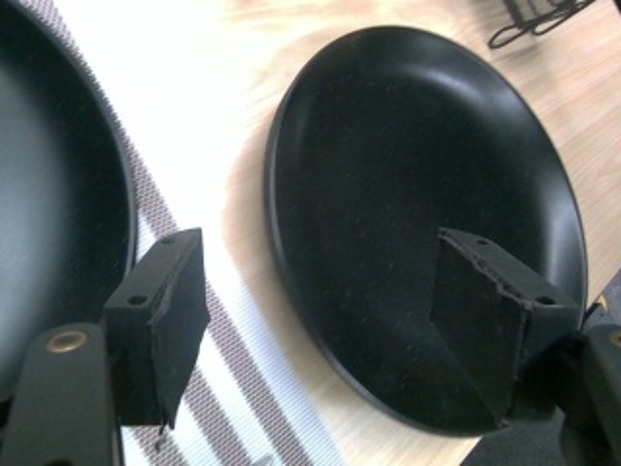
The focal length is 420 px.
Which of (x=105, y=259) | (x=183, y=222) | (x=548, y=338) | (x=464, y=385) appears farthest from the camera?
(x=464, y=385)

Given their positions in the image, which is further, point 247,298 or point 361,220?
point 361,220

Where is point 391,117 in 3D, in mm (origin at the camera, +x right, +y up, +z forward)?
(45, 65, 241)

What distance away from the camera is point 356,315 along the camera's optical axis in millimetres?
196

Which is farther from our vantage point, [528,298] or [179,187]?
[179,187]

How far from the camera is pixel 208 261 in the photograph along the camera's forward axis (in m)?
0.189

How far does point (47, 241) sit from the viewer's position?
14.9 cm

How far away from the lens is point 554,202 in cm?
27.5

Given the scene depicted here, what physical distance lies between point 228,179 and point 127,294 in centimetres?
13.7

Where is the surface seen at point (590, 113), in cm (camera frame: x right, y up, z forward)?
(24.4, 10.4, 38.6)

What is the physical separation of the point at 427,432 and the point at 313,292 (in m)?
0.079

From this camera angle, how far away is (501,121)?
272mm

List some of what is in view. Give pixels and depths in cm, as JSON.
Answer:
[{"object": "grey-and-white striped woven placemat", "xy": [241, 366], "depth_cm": 18.7}]

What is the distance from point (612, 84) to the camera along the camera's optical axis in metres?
0.417

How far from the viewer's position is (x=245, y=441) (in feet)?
0.592

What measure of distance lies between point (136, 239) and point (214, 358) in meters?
0.065

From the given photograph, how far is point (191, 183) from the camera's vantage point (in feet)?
0.634
